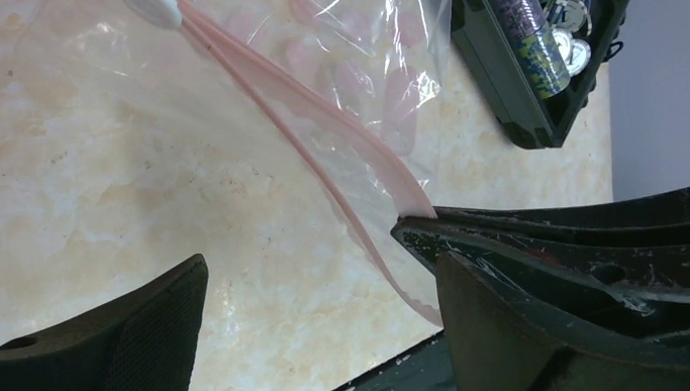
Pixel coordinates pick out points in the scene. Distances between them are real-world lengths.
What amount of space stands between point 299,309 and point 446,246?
16.7 centimetres

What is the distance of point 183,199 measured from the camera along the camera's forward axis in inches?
10.23

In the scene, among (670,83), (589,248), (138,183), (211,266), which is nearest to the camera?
(589,248)

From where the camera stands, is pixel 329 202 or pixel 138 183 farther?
pixel 329 202

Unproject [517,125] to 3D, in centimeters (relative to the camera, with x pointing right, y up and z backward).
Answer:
(17.4, 7.0, -45.0)

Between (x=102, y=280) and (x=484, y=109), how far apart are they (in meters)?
0.38

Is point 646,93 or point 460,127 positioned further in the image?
point 646,93

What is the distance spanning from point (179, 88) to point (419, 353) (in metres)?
0.30

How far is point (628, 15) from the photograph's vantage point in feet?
2.20

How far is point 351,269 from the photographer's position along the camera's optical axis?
34.6cm

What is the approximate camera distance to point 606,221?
162 millimetres

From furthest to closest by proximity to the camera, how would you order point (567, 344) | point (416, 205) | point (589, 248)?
point (416, 205) > point (589, 248) > point (567, 344)

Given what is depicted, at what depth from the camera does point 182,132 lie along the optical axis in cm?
25.8

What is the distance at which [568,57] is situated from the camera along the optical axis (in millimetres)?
458

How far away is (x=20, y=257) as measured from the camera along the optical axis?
20.7cm

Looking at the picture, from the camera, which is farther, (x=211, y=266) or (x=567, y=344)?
(x=211, y=266)

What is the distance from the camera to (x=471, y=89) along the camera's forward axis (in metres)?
0.44

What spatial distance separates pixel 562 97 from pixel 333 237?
11.38 inches

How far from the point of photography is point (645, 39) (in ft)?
2.17

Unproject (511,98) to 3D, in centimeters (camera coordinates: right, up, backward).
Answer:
(15.9, 9.3, -42.7)

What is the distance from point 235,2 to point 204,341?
0.714 ft

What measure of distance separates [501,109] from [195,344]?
1.300 ft

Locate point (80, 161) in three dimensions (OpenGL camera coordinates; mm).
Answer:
(-140, 18, -224)
